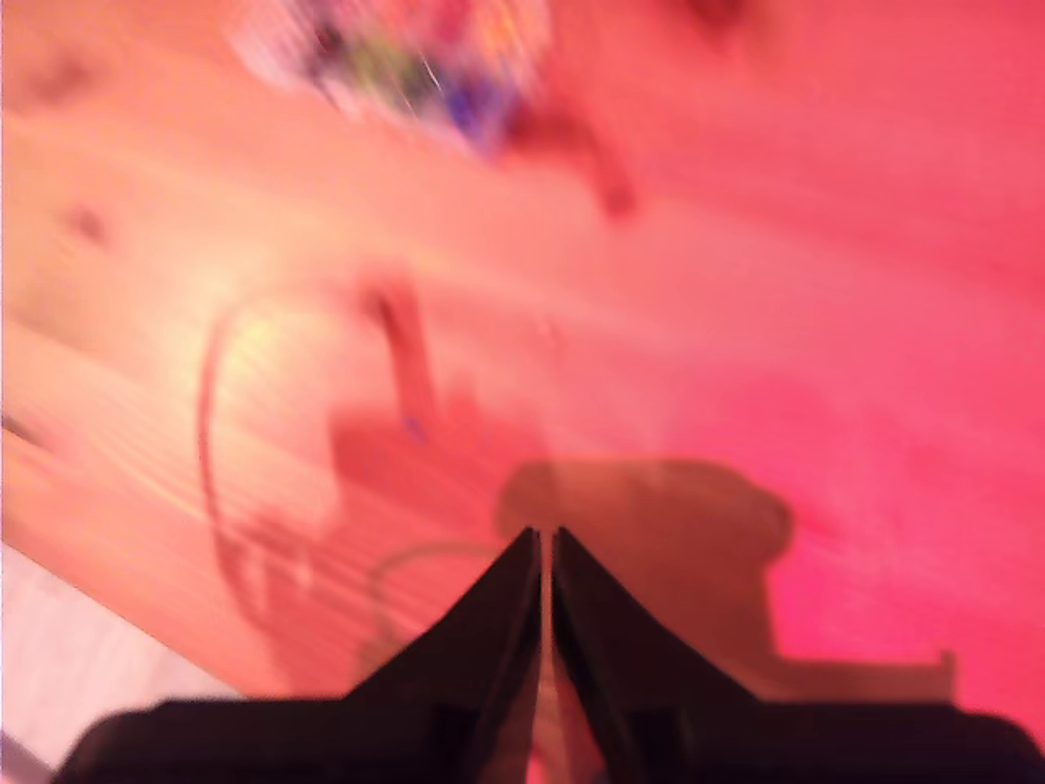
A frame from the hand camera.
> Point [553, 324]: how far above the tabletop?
It's 0.0 centimetres up.
